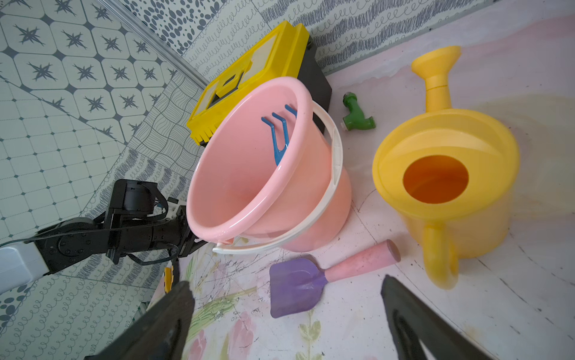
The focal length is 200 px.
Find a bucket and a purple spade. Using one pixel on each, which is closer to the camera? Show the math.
Bucket: pixel (282, 205), depth ≈ 20.8 cm
Purple spade: pixel (298, 281), depth ≈ 31.8 cm
Comparison: 20.8 < 31.8
Answer: bucket
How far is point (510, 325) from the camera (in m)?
0.18
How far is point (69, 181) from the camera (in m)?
0.54
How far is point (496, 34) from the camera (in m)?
0.30
